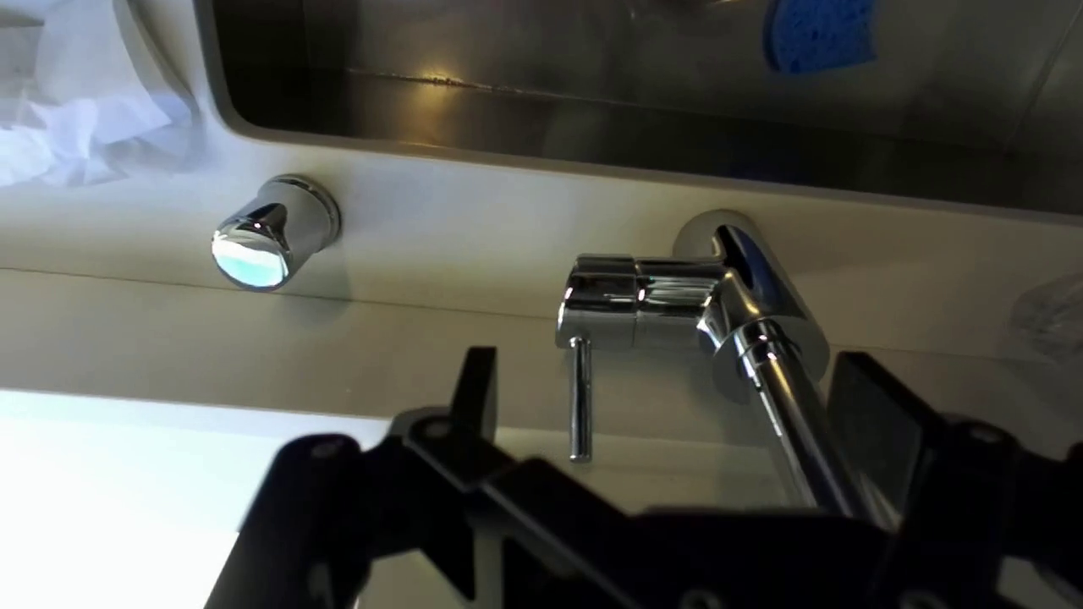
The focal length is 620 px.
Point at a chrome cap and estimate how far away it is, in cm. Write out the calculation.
Location: (279, 233)
Edges: (226, 276), (326, 189)
Span in pixels = √((326 - 226)² + (276 - 189)²) = 133 px
Physical span ≈ 7.2 cm
Depth = focal length · physical span / span in pixels = 620 · 7.2 / 133 = 33.6 cm
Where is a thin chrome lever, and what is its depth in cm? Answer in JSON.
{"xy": [580, 401], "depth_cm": 28.4}
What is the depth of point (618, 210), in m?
0.356
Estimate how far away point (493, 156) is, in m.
0.351
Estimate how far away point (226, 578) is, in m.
0.080
